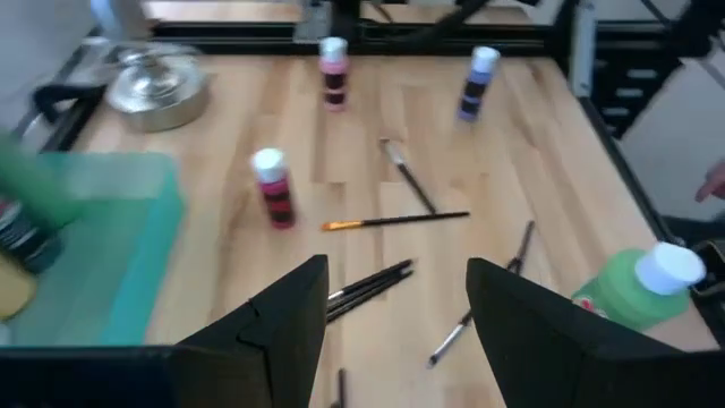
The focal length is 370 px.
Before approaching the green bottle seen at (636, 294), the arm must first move 16.3 centimetres right and 7.6 centimetres down.
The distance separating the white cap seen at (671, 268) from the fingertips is 20.2 centimetres.
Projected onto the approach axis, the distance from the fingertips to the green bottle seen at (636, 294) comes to 10.4 centimetres.
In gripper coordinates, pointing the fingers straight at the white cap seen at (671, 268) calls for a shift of 17.1 centimetres right and 5.2 centimetres down.
